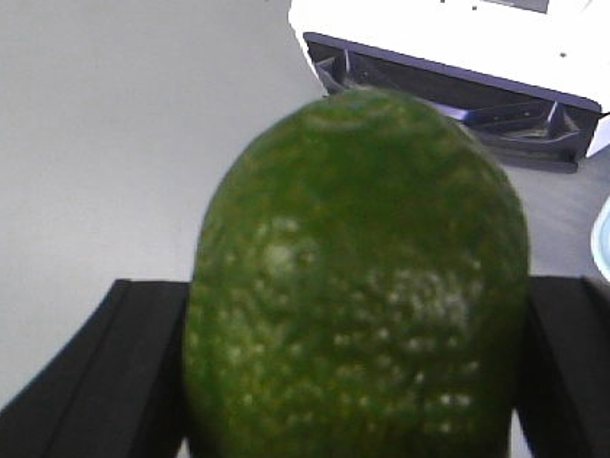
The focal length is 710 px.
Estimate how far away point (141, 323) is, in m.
0.104
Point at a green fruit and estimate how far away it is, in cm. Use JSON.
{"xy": [355, 294], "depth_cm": 8.8}
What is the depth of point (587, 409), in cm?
8.8
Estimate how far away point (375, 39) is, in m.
0.889
